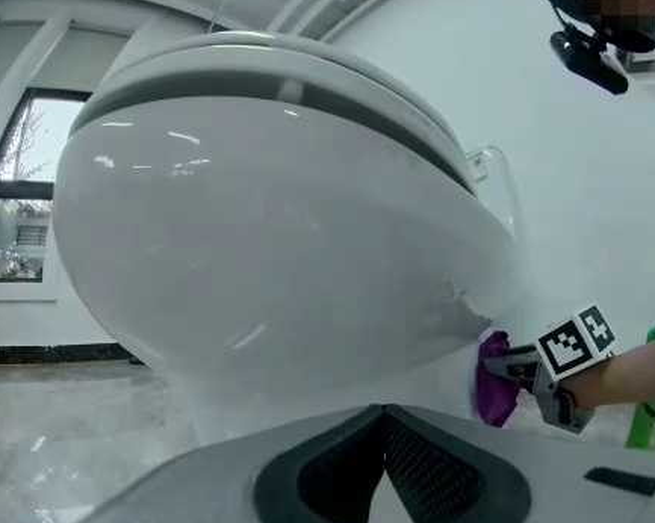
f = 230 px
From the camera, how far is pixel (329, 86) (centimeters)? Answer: About 10.4 centimeters
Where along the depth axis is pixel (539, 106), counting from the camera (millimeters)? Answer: About 500 millimeters
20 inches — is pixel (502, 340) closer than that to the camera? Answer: Yes
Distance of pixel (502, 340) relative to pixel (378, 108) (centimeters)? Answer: About 39.9 centimeters
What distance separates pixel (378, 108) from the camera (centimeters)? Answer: About 11.6 centimeters
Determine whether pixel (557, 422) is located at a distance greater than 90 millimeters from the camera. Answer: Yes
